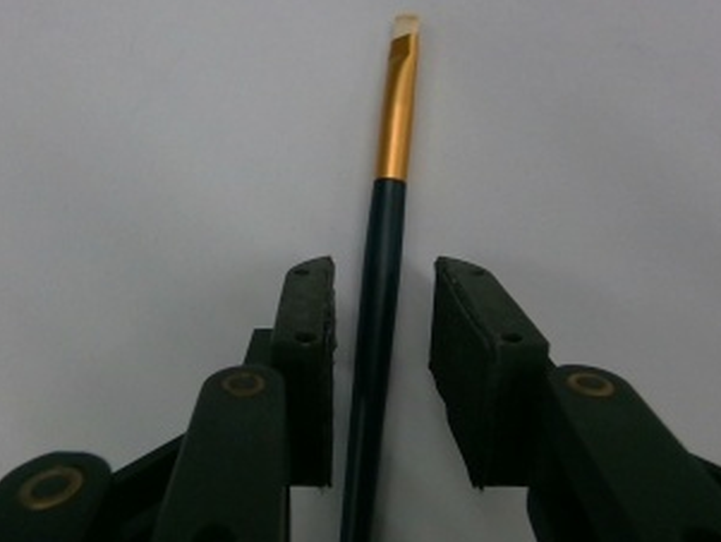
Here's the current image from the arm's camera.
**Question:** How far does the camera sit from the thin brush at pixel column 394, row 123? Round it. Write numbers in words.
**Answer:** five inches

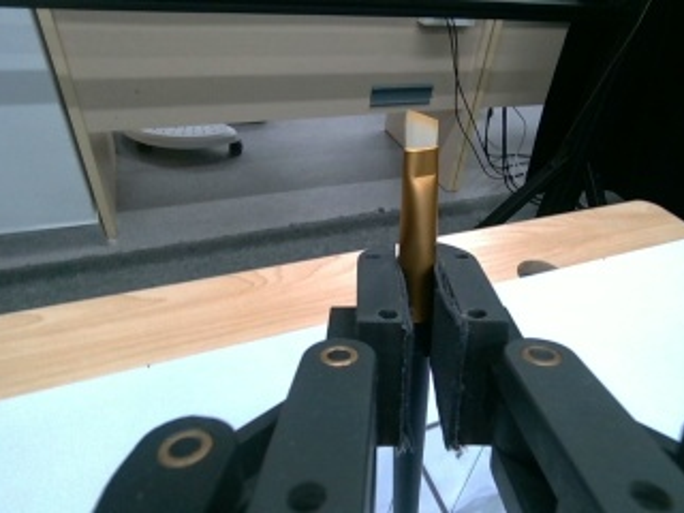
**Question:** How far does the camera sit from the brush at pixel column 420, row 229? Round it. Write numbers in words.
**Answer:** four inches

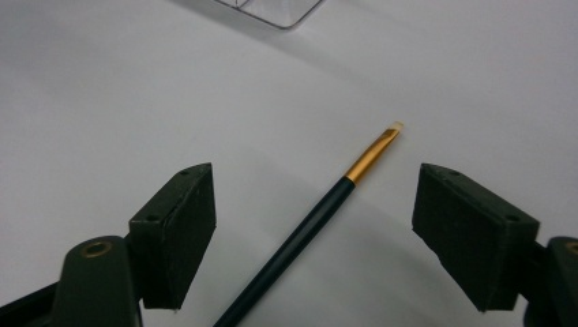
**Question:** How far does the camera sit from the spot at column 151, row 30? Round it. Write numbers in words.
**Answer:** eight inches

